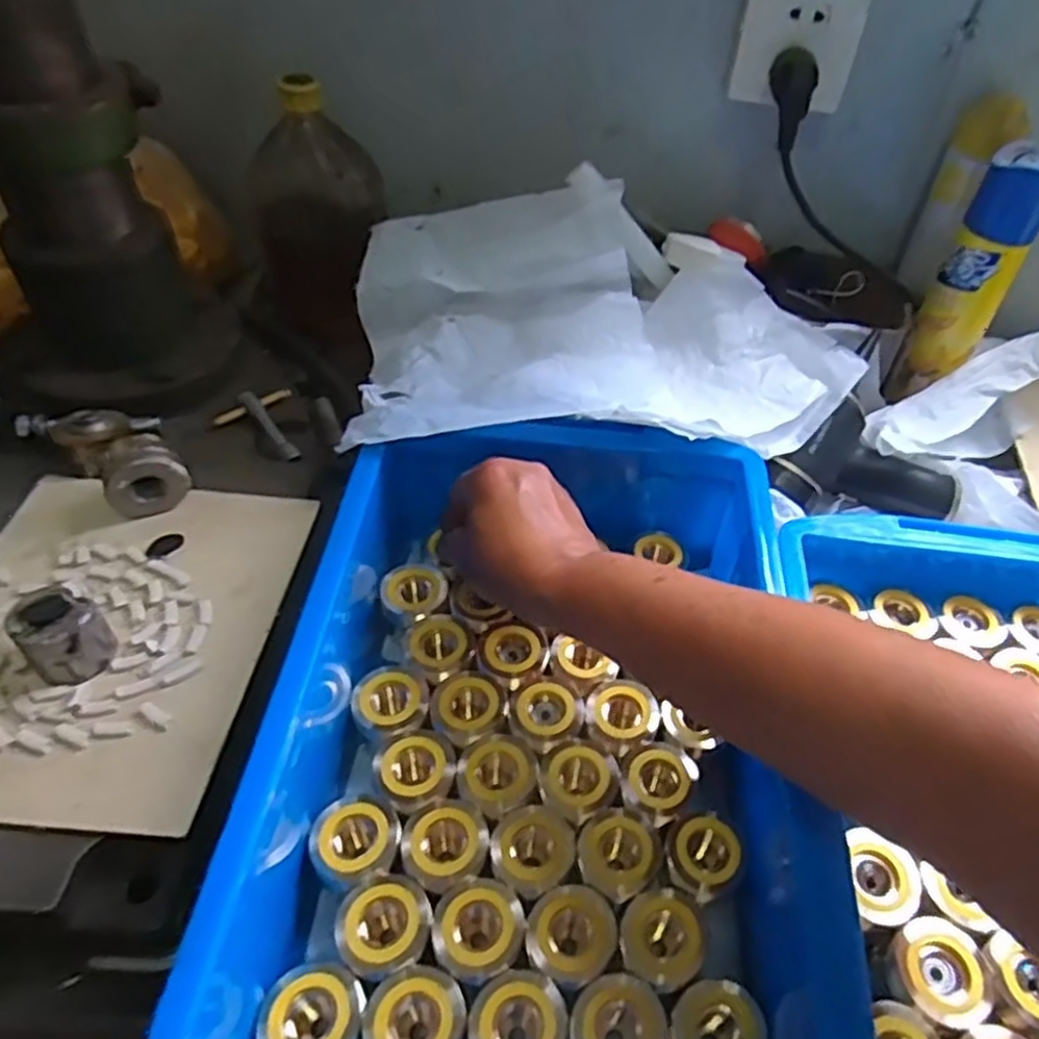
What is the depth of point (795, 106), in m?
0.555
